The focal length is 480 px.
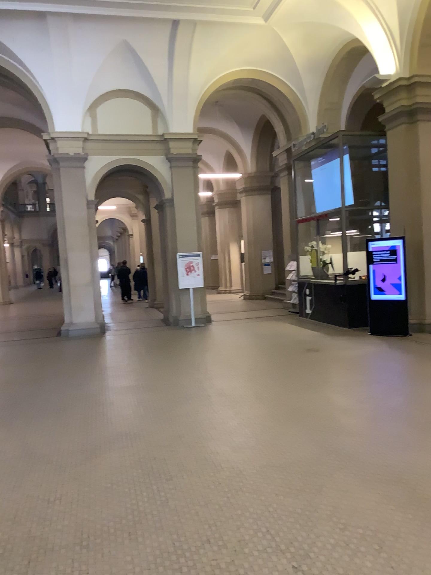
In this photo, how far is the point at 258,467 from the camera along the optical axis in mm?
3580

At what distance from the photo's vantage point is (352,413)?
15.0 feet

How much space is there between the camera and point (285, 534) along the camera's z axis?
2.70 meters

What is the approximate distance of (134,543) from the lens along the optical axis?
8.89ft

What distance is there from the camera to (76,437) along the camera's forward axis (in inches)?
173

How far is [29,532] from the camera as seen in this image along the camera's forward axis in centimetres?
288

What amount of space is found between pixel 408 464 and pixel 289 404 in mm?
1599

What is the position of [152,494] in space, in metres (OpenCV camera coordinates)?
(-0.42, 1.46, 3.26)

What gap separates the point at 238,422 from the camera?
4559 mm

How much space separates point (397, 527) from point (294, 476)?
0.84 m

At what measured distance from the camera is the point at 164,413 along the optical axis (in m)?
4.93

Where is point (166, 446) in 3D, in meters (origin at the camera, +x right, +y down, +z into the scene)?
(-0.41, 1.42, 4.07)

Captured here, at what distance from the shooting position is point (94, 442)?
4258 mm

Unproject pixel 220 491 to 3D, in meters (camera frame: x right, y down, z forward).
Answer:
(0.04, 1.43, 3.24)
